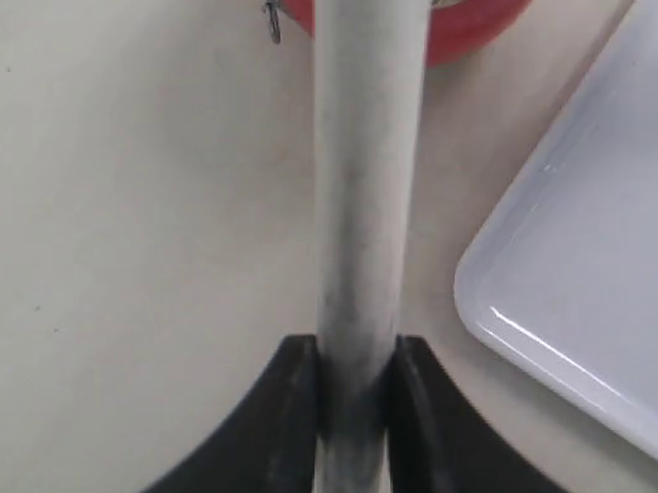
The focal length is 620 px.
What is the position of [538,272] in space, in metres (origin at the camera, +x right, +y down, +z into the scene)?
(0.106, 0.013, 0.312)

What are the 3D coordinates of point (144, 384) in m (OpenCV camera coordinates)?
(-0.101, 0.075, 0.351)

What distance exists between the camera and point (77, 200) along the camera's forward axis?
35.4 centimetres

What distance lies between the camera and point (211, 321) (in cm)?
34.3

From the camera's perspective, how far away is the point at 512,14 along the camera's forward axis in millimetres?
256

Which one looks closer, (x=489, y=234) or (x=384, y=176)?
(x=384, y=176)

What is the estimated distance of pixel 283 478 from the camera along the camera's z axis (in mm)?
76

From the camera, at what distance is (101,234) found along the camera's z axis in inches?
13.86

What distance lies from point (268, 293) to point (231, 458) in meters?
0.26

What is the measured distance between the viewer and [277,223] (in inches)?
13.19

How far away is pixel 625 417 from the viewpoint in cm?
30.6

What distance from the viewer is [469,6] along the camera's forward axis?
0.770ft

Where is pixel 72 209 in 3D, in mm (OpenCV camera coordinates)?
(-143, -21, 354)

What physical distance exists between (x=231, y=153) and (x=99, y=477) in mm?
192

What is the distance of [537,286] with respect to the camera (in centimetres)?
31.2

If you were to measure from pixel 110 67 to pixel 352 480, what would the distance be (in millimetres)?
288

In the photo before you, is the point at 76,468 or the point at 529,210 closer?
the point at 529,210

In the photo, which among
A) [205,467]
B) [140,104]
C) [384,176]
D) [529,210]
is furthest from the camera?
[140,104]

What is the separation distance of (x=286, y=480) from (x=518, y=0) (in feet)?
0.75

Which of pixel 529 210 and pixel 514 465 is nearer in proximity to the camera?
pixel 514 465

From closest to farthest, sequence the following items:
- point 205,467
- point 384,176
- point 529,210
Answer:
point 205,467 < point 384,176 < point 529,210

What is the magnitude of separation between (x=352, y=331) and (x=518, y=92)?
0.766 ft

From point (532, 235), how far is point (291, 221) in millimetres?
126
